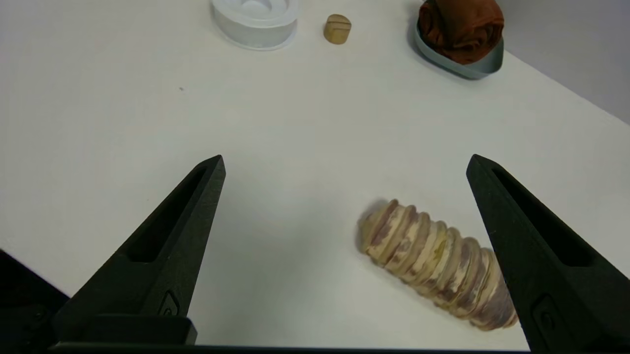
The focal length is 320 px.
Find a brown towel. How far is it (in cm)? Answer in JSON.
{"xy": [460, 22], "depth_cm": 39.2}
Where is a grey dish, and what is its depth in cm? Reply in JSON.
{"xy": [475, 70], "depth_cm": 42.4}
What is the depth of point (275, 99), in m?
0.351
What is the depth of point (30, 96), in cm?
28.9
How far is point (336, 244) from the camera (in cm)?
29.3
